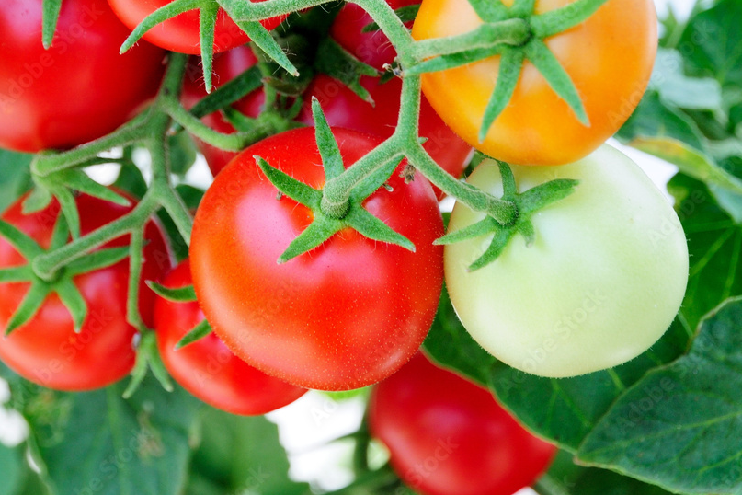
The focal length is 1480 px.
Q: What's the distance to the green tomato at <574, 270> from the camera position? I need it in m. Reply in plain English.
A: The estimated depth of the green tomato at <574, 270> from the camera is 0.320 meters.
Q: Report the point-to-point distance between the yellow-orange tomato at <578, 48> and the green tomato at <574, 270>. I need it in m. Reply in plain English.
A: A string stretched from the yellow-orange tomato at <578, 48> to the green tomato at <574, 270> would measure 0.051 meters.
Q: Could you check which is nearer to the camera, the yellow-orange tomato at <578, 48> or the spot at pixel <10, 277>? Reply in plain English.
A: The nearer to the camera, of the yellow-orange tomato at <578, 48> and the spot at pixel <10, 277>, is the yellow-orange tomato at <578, 48>.
Q: Taking depth into account, what's the distance between the spot at pixel <10, 277> and the spot at pixel <506, 255>? I need it in m. Reply in plain English.
A: Straight-line distance, the spot at pixel <10, 277> to the spot at pixel <506, 255>: 0.153 meters.
Q: What's the depth of the spot at pixel <506, 255> in this frame? I need it in m. Reply in plain English.
A: The distance between the lens and the spot at pixel <506, 255> is 0.325 meters.
